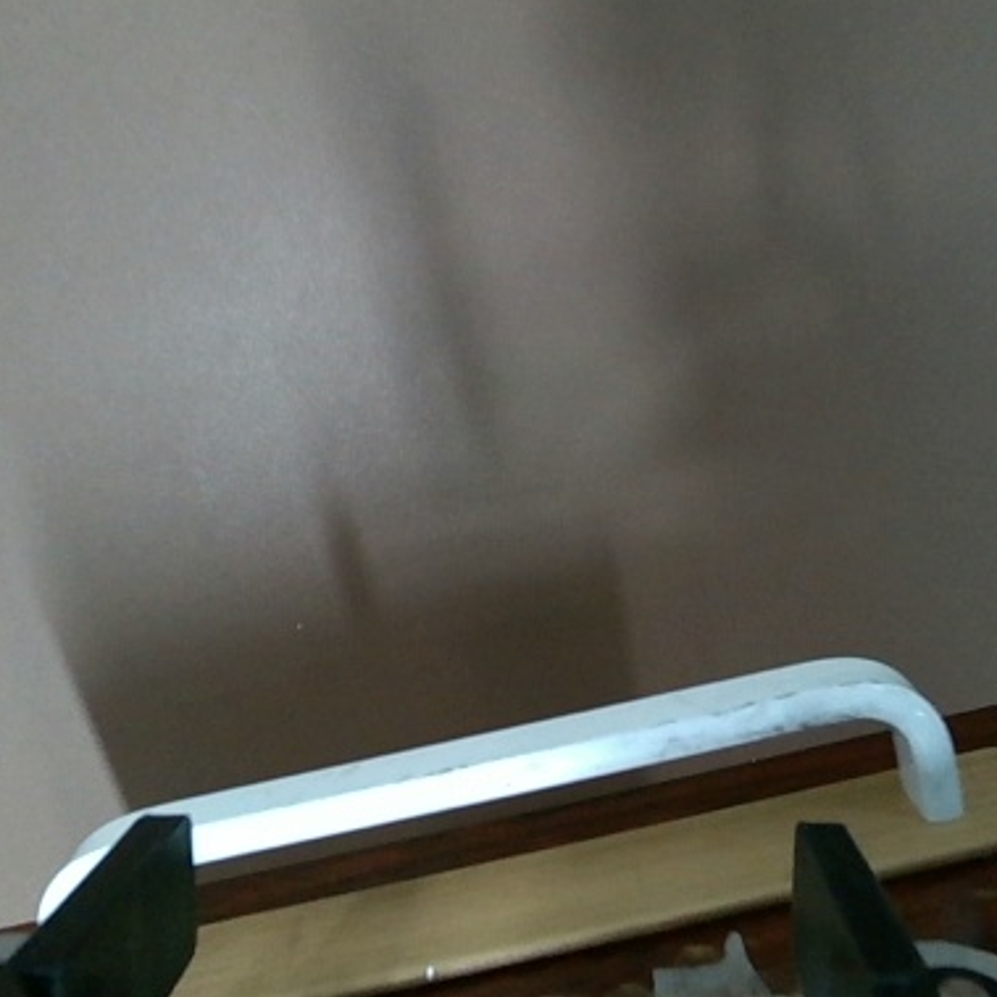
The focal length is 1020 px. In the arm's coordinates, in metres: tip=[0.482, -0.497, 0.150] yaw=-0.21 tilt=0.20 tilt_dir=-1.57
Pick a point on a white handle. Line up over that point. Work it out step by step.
White handle: at (819, 693)
Going straight down, the gripper lands at: (497, 797)
Offset right in the image ≈ 0.056 m
Offset up in the image ≈ 0.016 m
Image right, in the arm's axes = (cos(yaw), sin(yaw)) = (cos(-0.21), sin(-0.21)) = (0.978, -0.208)
Image up, in the arm's axes = (-sin(yaw), cos(yaw)) = (0.208, 0.978)
Move = offset right × image right + offset up × image up = 0.056 × (0.978, -0.208) + 0.016 × (0.208, 0.978) = (0.058, 0.004) m
Target = tip + move = (0.482, -0.497) + (0.058, 0.004) = (0.540, -0.493) m
Length of the move = √(0.058² + 0.004²) = 0.058 m
Lined up before the move (within 0.02 m)? 0.058 ≥ 0.02, so no
